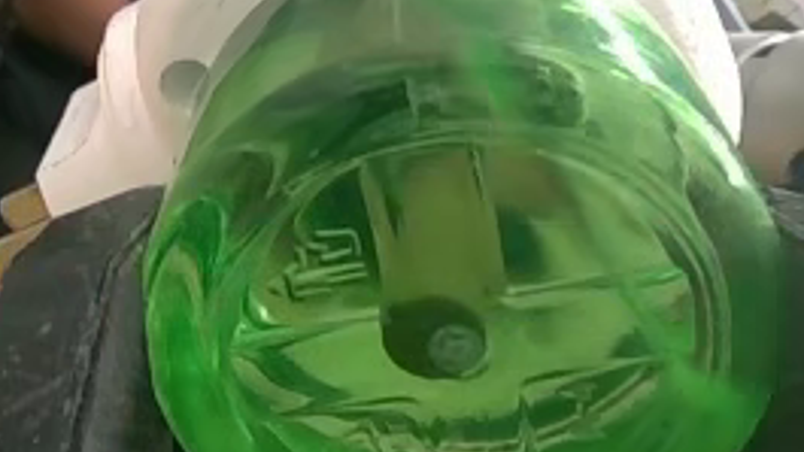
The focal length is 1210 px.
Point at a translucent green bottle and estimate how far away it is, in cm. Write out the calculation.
Location: (459, 256)
Edges: (150, 256), (775, 256)
Size in the image = 775 − 150 = 625 px
Real size ≈ 4.1 cm
Depth = focal length × real size ÷ size in the image = 1210 × 4.1 ÷ 625 = 7.9 cm
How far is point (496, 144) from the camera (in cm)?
7.7
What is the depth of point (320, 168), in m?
0.079
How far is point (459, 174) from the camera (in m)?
0.078
